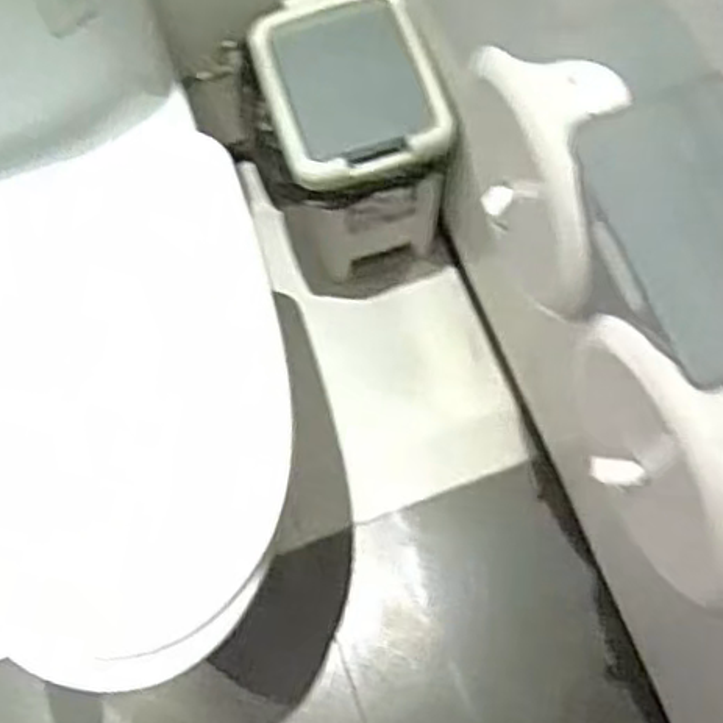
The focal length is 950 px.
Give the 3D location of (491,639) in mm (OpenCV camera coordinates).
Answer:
(168, 360, 1242)

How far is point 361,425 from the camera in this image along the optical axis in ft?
4.317

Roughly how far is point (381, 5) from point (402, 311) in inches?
17.16

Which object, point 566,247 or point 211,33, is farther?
point 211,33

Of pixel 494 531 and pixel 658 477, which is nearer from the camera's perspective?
pixel 658 477

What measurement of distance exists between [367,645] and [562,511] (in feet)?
1.013

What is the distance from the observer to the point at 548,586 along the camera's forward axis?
1.239 metres

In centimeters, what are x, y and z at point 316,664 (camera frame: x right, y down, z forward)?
(-6.0, 39.6, 125.0)

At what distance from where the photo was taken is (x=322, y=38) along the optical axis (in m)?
1.087

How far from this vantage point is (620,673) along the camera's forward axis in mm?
1173

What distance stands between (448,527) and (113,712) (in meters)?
0.507

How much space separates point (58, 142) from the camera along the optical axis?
97.5 cm

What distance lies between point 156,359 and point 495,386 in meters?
0.479

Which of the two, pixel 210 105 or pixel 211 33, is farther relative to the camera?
pixel 210 105

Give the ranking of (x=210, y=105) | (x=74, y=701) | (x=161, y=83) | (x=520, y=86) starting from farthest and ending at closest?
(x=210, y=105)
(x=74, y=701)
(x=161, y=83)
(x=520, y=86)

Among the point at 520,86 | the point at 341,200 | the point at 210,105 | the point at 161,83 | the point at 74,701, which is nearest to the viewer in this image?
the point at 520,86

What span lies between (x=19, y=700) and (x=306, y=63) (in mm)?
889

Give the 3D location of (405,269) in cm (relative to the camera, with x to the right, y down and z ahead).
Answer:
(6.4, -13.5, 138.4)

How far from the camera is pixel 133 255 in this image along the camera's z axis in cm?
102.7

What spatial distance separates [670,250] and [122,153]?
66.3cm

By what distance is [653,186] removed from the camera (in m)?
0.512

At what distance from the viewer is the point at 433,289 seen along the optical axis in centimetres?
137.5

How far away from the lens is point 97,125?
3.185ft
